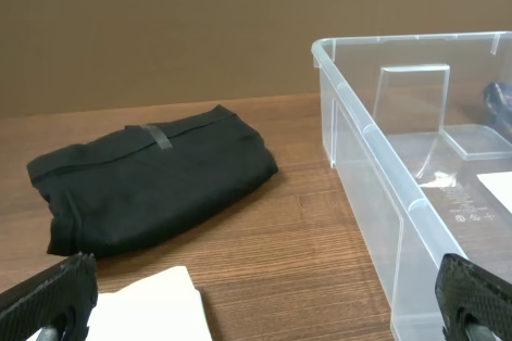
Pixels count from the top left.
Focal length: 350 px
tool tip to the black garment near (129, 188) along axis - 220 millimetres
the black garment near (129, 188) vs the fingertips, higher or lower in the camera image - Higher
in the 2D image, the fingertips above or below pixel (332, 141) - Below
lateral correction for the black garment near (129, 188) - Left
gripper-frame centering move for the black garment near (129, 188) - 137 millimetres to the left; 117 millimetres down
